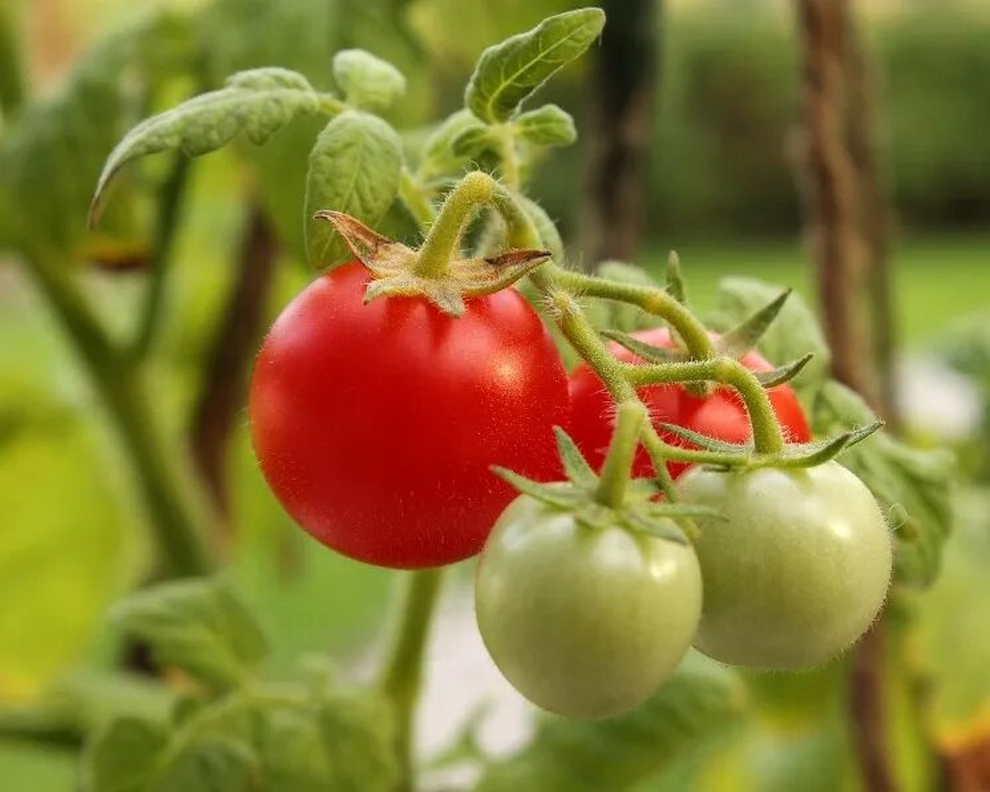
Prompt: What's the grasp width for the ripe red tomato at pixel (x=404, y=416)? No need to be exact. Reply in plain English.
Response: Roughly 42 millimetres.

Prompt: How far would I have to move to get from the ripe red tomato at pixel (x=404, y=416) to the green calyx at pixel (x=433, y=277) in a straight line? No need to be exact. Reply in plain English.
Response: Around 19 millimetres.

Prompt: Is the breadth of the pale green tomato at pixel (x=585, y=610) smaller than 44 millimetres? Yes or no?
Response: Yes

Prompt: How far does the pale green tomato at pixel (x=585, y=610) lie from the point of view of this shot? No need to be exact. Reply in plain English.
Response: About 259 millimetres from the camera.

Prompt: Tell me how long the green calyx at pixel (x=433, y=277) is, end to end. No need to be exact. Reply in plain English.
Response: My estimate is 32 millimetres.

